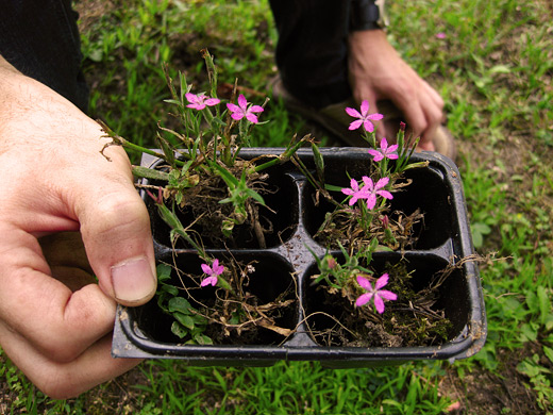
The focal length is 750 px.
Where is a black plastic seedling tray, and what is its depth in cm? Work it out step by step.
Pixel: (303, 266)
Opposite edges: (115, 324), (469, 237)
Apparent span = sqrt((469 - 115)^2 + (324 - 237)^2) = 365 px
True span: about 12.8 cm
Distance = focal length * true span / apparent span = 750 * 12.8 / 365 = 26.3 cm
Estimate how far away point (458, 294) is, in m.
0.255
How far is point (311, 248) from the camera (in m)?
0.268
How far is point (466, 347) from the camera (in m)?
0.241
